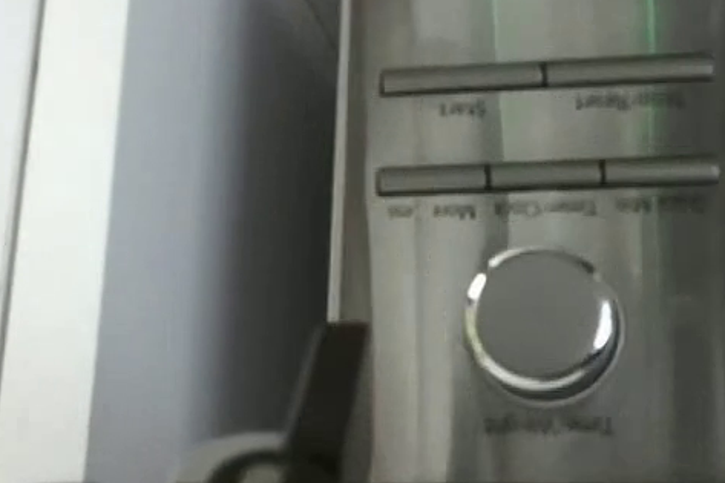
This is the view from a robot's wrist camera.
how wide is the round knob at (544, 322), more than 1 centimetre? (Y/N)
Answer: Y
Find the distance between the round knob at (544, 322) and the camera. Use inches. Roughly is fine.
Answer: That's 8 inches.
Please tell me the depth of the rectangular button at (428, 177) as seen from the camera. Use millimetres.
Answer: Depth: 225 millimetres.
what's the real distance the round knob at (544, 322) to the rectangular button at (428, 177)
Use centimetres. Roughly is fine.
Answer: Around 4 centimetres, point to point.
